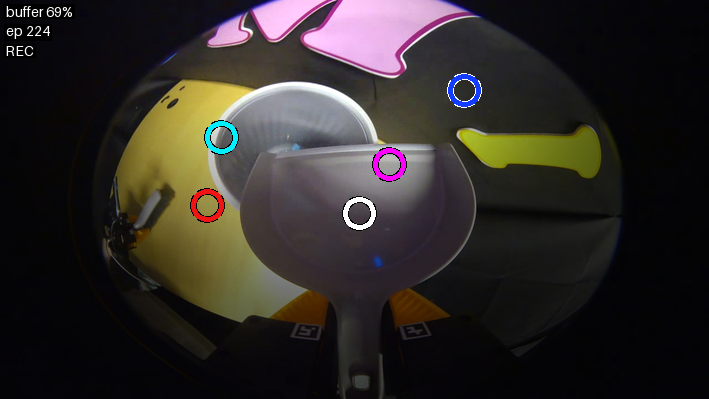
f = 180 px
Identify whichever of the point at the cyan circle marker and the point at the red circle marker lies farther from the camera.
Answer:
point at the red circle marker
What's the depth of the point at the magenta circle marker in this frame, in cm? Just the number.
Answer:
17.1
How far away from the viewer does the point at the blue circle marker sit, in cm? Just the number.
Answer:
15.7
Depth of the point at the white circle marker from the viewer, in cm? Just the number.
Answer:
17.0
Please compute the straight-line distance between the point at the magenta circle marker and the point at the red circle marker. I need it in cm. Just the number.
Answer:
43.8
